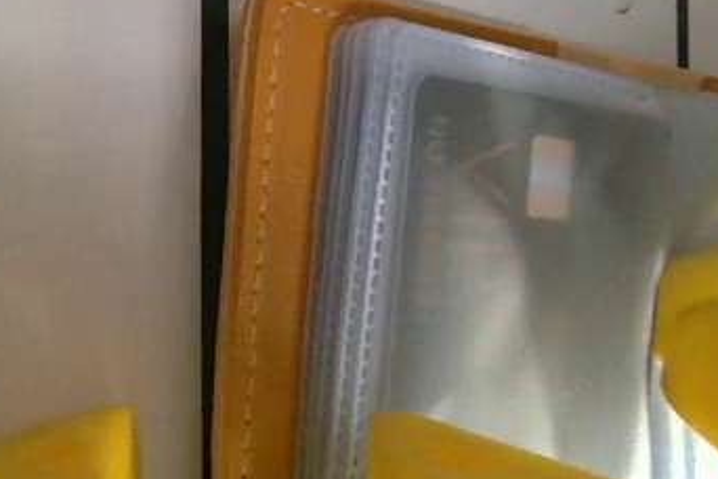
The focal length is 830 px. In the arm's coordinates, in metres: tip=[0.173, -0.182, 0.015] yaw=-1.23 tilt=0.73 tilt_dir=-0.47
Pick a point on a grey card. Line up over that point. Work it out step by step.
Grey card: pixel (534, 227)
Where the gripper would land: (234, 443)
Gap right in the picture ~ 0.042 m
Gap up in the picture ~ 0.023 m
Picture right, in the arm's axes = (cos(yaw), sin(yaw)) = (cos(-1.23), sin(-1.23)) = (0.334, -0.942)
Picture up, in the arm's axes = (-sin(yaw), cos(yaw)) = (0.942, 0.334)
Move = gap right * picture right + gap up * picture up = 0.042 * (0.334, -0.942) + 0.023 * (0.942, 0.334) = (0.036, -0.032) m
Goal = tip + move = (0.173, -0.182) + (0.036, -0.032) = (0.209, -0.214) m
Length of the move = sqrt(0.036**2 + (-0.032)**2) = 0.048 m
Lined up already (within 0.02 m)? 0.048 >= 0.02, so no
